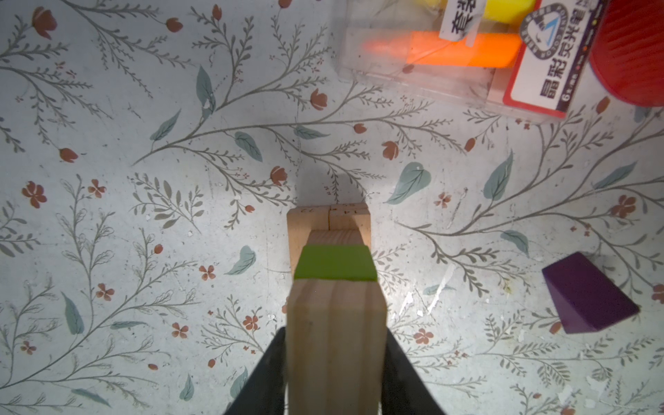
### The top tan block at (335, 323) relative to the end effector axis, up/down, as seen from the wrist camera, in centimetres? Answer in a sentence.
Measured in the wrist cam image, the top tan block at (335, 323)'s vertical distance from the end effector's aim line is 3 cm up.

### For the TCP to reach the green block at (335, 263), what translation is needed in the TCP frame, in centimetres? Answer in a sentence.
Your fingertips get to the green block at (335, 263) if you move the hand 0 cm right, 3 cm up and 1 cm forward.

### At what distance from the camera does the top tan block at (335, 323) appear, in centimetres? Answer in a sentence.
The distance between the lens and the top tan block at (335, 323) is 7 cm.

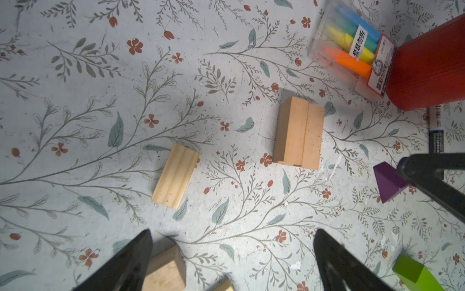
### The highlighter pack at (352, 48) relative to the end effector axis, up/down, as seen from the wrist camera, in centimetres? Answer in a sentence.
Measured in the wrist cam image, the highlighter pack at (352, 48)'s vertical distance from the end effector's aim line is 10 cm up.

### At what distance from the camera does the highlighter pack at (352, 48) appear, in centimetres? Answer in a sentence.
The distance between the lens and the highlighter pack at (352, 48) is 24 cm.

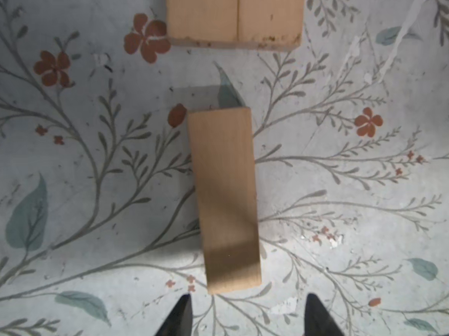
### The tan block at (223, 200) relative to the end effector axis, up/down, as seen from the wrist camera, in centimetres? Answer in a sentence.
Measured in the wrist cam image, the tan block at (223, 200)'s vertical distance from the end effector's aim line is 3 cm up.

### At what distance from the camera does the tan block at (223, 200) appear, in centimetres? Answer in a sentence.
The distance between the lens and the tan block at (223, 200) is 11 cm.

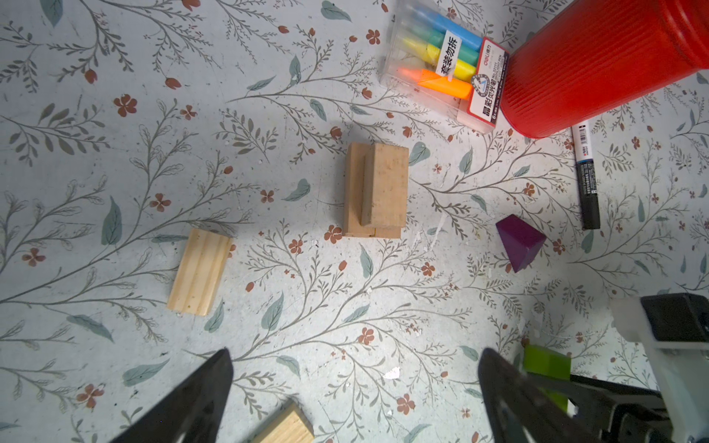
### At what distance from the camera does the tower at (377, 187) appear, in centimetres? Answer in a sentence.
The distance between the lens and the tower at (377, 187) is 19 cm.

